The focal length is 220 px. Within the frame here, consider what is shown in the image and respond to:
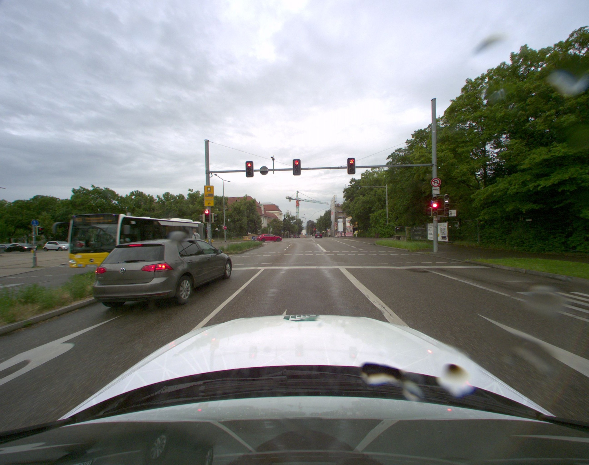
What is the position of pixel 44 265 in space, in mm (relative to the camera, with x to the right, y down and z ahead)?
(-18735, 2471, 16259)

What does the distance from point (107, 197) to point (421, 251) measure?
63798 millimetres

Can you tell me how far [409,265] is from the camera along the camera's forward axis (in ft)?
31.1

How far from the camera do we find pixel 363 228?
2035 inches

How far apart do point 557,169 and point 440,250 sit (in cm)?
691

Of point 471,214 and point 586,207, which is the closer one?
point 586,207

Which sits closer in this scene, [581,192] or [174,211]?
[581,192]

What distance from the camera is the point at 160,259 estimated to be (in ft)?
14.7

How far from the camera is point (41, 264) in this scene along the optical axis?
16.6 meters

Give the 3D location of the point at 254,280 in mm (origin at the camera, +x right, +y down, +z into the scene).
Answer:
(-1392, 1519, 6955)

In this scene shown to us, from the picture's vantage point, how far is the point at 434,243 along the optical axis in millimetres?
20861

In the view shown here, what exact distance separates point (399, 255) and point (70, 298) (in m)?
14.2

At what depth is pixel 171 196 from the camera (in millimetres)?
57332

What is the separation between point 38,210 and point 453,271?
2978 inches

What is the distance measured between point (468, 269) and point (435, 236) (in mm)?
15450

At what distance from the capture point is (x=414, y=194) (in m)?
22.2

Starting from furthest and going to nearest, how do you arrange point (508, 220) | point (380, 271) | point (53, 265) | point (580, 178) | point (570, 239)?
point (53, 265) → point (508, 220) → point (570, 239) → point (580, 178) → point (380, 271)

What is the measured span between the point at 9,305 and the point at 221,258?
4.13 meters

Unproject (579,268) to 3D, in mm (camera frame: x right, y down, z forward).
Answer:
(9299, 1221, 7294)

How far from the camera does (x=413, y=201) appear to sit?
26.1 meters

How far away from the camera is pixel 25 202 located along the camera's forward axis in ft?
163

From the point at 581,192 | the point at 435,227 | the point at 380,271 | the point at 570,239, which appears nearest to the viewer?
the point at 380,271

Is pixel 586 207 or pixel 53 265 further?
pixel 53 265
